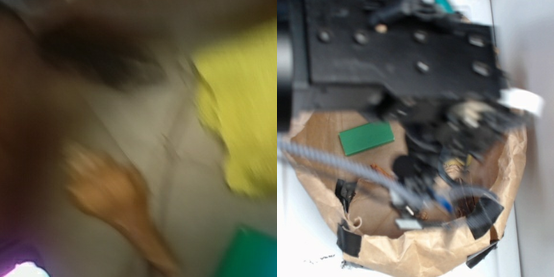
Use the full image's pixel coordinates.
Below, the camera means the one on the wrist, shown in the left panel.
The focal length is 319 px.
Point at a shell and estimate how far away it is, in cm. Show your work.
Location: (116, 207)
Endpoints: (112, 227), (146, 184)
Span in pixels = √((146 − 112)² + (227 − 184)²) = 55 px
Actual span ≈ 2.8 cm
Depth = focal length × actual span ÷ span in pixels = 319 × 2.8 ÷ 55 = 16.2 cm
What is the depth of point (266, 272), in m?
0.160
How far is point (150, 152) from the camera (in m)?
0.168
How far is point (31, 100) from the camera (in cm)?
16.9
